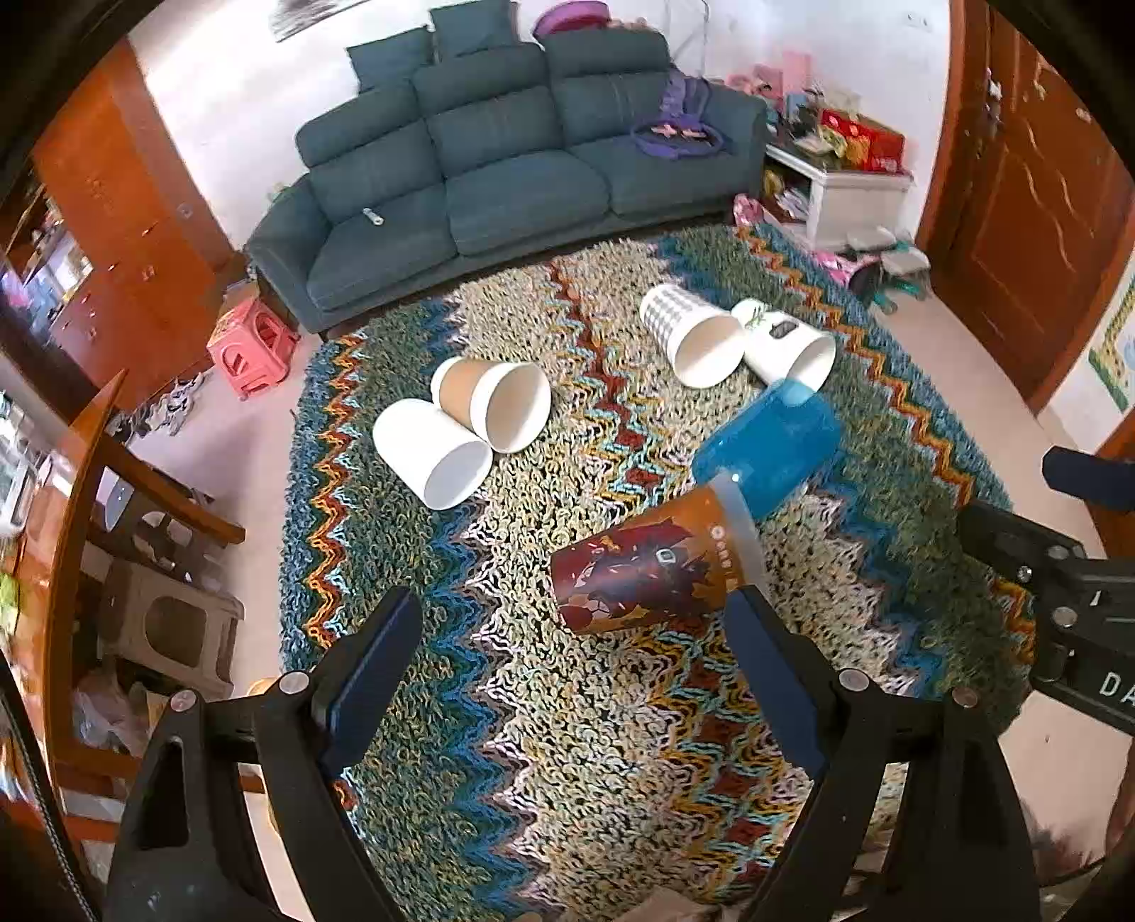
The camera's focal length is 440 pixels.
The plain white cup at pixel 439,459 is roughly 5.9 cm across.
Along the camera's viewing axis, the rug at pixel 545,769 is 22.3 cm out.
